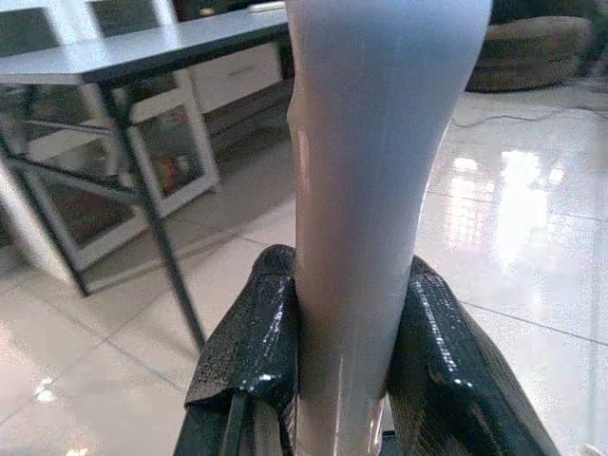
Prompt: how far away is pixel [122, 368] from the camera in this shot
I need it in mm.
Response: 897 millimetres

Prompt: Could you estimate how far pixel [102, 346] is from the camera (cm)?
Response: 95.6 centimetres

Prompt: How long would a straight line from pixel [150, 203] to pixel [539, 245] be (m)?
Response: 0.986 metres

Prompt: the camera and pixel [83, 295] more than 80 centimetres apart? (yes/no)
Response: yes

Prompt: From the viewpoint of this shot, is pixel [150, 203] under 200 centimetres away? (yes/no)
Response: yes

